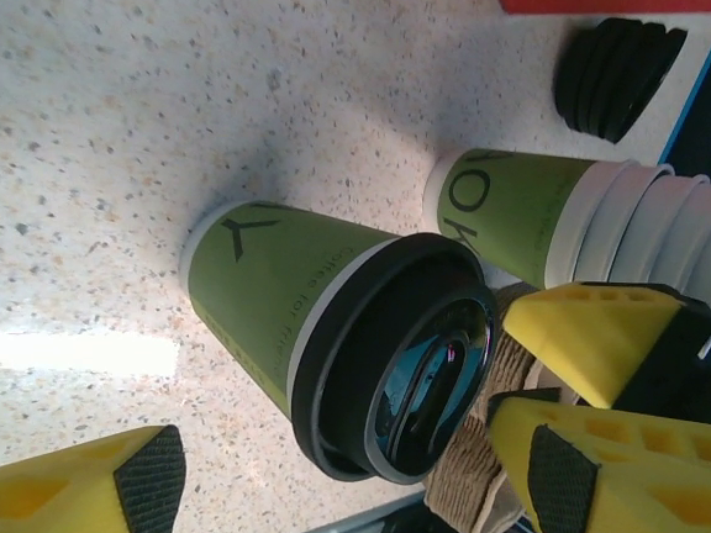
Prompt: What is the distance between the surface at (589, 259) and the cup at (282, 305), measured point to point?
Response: 16.7 cm.

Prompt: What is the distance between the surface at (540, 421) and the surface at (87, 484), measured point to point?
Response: 10.2 cm.

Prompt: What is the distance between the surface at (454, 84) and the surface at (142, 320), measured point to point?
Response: 22.9 cm.

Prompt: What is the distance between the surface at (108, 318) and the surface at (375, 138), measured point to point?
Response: 16.5 cm.

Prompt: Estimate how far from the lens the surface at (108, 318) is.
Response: 19.7 cm.

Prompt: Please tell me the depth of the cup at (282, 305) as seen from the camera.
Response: 15.2 cm.

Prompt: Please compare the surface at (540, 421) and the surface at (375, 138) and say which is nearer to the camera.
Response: The surface at (540, 421).

